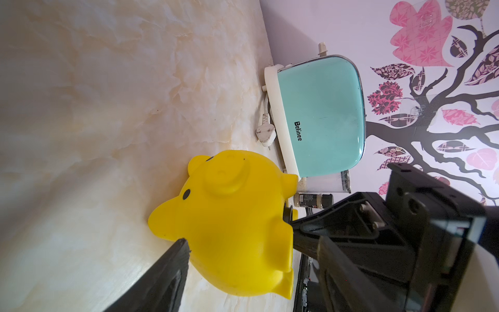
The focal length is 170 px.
<question>Towing the toaster and the yellow piggy bank away from the lens together, is the yellow piggy bank the trailing one?</question>
<answer>yes</answer>
<question>From the camera's view, which side of the yellow piggy bank faces away from the toaster, right or left, so a sideways reach there won't hit the toaster?</question>
<answer>left</answer>
<question>If you read the image row by row starting at the top edge, which of the toaster or the yellow piggy bank comes up first?</question>
<answer>the toaster</answer>
<question>If a ripple spread out evenly in all directions from the camera, which object would it pass first, the yellow piggy bank or the toaster?</question>
<answer>the yellow piggy bank</answer>
<question>In pixel coordinates, is x of the toaster minus x of the yellow piggy bank negative or positive?</question>
<answer>positive</answer>
<question>In image coordinates where y increases downward, which object has the smaller y value: the yellow piggy bank or the toaster?</question>
<answer>the toaster</answer>
